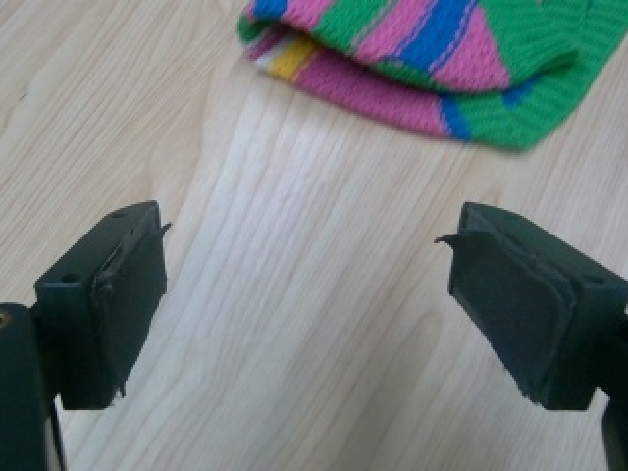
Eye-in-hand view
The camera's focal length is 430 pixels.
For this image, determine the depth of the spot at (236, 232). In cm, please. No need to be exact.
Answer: About 16 centimeters from the camera.
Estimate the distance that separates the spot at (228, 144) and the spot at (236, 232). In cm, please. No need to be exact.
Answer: Close to 4 centimeters.
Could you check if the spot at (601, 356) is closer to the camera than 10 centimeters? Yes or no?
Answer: yes
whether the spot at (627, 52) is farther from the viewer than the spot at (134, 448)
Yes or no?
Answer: yes
